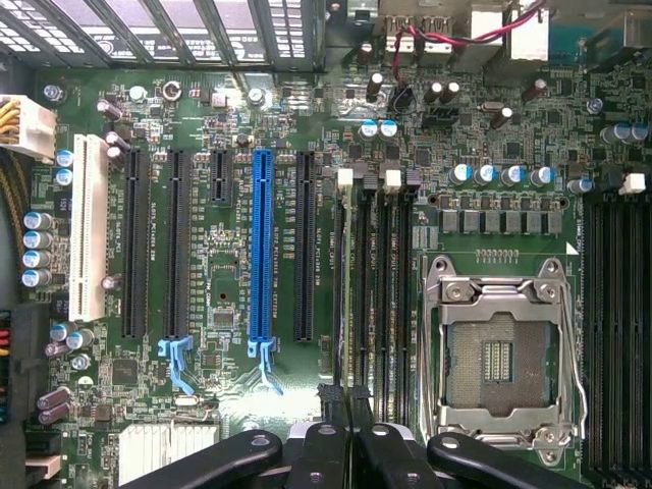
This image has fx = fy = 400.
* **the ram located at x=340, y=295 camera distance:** 19.7 cm.
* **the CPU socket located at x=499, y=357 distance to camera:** 19.7 cm.
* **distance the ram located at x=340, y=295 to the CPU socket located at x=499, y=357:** 8.4 cm.
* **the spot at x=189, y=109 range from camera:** 19.9 cm.
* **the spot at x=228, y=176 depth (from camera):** 19.5 cm.
